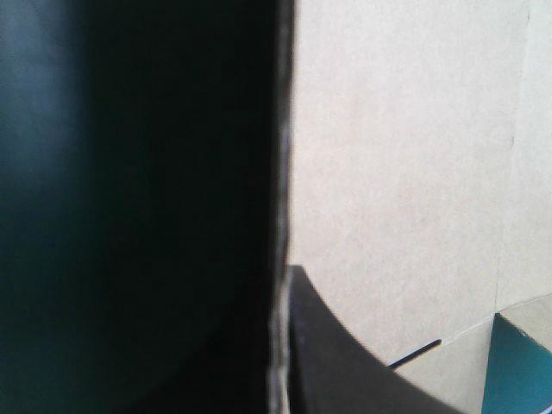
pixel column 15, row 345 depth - 12.9 centimetres.
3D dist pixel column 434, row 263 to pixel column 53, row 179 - 20.8 centimetres.
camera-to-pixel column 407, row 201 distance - 22.8 centimetres.
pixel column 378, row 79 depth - 20.0 centimetres.
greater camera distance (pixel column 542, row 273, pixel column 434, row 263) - Pixel column 542, row 273.
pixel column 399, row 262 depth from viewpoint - 23.3 centimetres.
